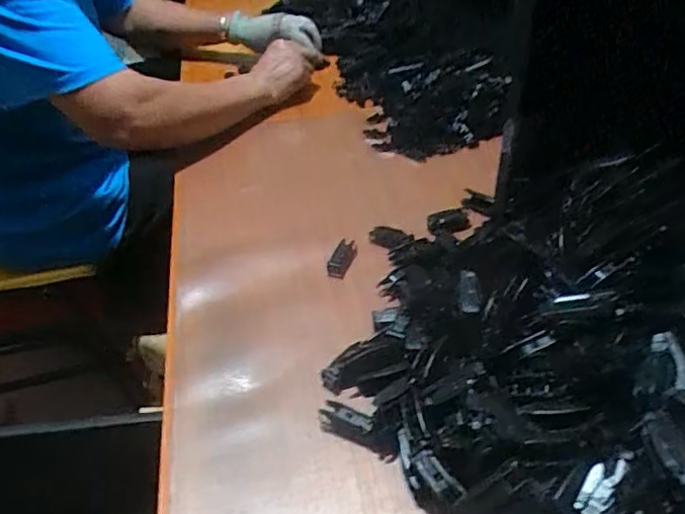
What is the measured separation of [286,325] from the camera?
1.764 feet

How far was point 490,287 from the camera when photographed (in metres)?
0.504

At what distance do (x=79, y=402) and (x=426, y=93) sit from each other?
825mm

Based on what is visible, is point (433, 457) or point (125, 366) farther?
point (125, 366)

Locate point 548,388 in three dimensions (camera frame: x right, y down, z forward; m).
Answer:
(0.142, 0.090, 0.402)

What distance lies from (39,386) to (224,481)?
77.8 cm

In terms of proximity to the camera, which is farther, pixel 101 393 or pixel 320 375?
pixel 101 393

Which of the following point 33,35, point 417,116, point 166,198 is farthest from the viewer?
point 166,198

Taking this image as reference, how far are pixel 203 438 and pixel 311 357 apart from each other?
108 millimetres

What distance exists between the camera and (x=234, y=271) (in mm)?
613

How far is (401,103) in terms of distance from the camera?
929 mm

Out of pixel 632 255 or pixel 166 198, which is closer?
pixel 632 255

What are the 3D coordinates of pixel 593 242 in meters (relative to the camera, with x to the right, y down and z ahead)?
(0.214, -0.012, 0.499)

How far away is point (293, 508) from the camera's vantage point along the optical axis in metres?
0.408

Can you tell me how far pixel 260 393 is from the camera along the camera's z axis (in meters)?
0.481

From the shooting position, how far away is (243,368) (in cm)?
50.5

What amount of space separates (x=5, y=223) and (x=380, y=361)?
2.319 ft

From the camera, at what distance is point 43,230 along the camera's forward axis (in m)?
0.934

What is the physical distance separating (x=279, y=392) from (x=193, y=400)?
71mm

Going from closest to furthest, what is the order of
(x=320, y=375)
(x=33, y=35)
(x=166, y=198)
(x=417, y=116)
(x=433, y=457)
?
(x=433, y=457), (x=320, y=375), (x=33, y=35), (x=417, y=116), (x=166, y=198)

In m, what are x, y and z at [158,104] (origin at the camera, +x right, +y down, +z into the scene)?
(-0.238, -0.197, 0.757)

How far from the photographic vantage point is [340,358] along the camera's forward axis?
492 mm

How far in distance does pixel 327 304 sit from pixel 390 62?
0.638 meters
